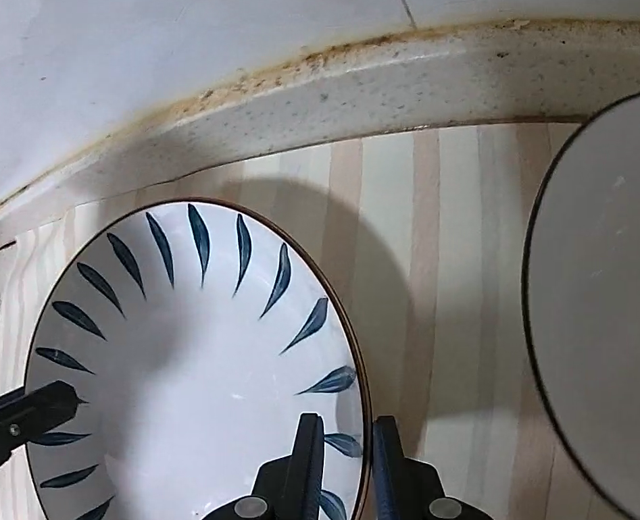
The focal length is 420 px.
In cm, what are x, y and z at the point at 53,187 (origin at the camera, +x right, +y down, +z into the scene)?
(-17.8, -5.4, 23.5)

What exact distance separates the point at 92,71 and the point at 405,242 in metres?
0.14

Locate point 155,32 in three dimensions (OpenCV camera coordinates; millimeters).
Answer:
(-57, -81, 121)

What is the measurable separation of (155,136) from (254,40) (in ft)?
0.27

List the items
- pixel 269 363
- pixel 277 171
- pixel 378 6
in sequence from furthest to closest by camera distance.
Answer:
pixel 277 171 > pixel 269 363 > pixel 378 6

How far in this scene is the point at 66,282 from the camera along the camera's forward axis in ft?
0.60

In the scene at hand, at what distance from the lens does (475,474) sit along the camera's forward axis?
4.74 inches

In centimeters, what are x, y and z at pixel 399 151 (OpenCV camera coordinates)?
(3.3, -4.6, 17.0)

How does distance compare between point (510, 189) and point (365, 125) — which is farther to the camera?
point (365, 125)

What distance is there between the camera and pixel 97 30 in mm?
115

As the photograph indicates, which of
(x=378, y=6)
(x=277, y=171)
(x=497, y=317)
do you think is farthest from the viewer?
(x=277, y=171)

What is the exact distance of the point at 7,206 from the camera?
264 millimetres

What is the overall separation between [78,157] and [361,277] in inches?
6.90

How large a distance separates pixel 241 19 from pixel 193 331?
13.3 centimetres

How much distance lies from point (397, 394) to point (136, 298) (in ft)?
0.44

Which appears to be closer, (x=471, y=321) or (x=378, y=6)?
(x=378, y=6)

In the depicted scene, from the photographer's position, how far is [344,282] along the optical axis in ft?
0.54

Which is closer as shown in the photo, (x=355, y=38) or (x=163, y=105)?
(x=355, y=38)

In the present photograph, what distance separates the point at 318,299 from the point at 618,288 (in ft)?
0.35

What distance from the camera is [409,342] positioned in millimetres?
147

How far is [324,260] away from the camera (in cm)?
17.2

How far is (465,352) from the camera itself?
0.14 metres

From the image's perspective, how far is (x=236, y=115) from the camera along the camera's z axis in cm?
16.8
